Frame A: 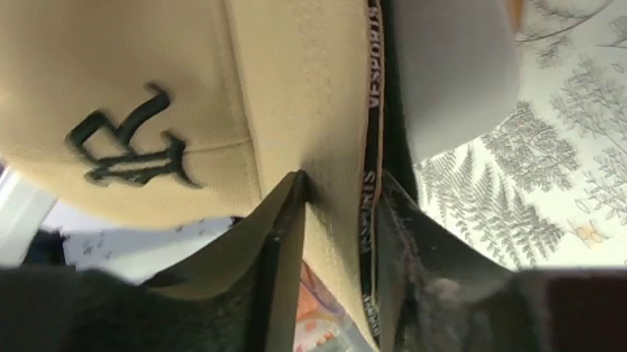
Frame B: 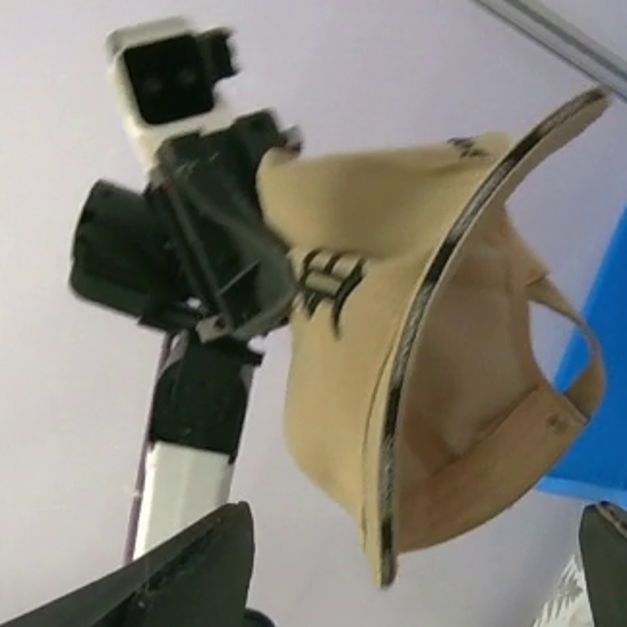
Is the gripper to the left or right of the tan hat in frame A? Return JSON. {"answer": "right"}
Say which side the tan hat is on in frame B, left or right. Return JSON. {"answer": "right"}
